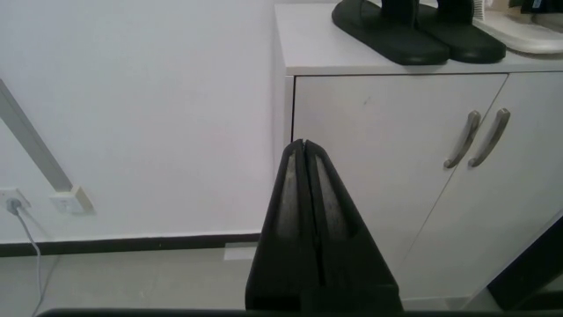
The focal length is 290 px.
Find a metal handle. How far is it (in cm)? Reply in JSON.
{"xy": [503, 114], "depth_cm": 32.5}
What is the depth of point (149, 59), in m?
0.518
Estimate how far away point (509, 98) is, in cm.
33.0
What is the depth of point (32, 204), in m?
0.709
